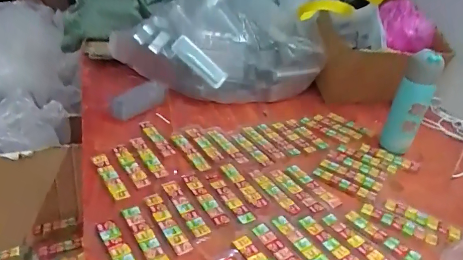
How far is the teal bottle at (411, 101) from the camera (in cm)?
73.5
